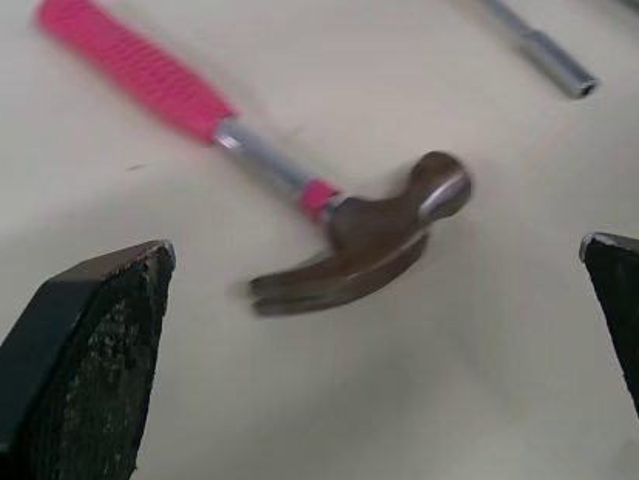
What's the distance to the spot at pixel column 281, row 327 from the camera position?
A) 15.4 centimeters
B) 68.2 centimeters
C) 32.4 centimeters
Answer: A
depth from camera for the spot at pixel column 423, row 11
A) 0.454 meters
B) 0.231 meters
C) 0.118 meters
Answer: B
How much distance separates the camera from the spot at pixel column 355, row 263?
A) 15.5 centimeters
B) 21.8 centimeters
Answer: A
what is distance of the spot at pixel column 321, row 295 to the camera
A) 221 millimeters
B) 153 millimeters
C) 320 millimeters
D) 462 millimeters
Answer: B
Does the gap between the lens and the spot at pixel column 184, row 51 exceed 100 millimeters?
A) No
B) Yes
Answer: B
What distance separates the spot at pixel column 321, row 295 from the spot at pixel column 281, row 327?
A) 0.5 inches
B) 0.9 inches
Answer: A
